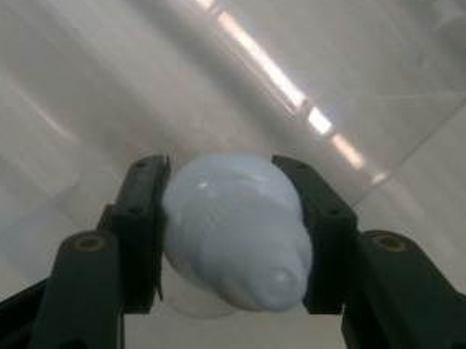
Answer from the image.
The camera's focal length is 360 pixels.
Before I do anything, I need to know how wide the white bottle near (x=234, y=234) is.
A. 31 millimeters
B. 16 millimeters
A
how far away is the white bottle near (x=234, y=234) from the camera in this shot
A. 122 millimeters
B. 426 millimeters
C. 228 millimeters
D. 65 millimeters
D
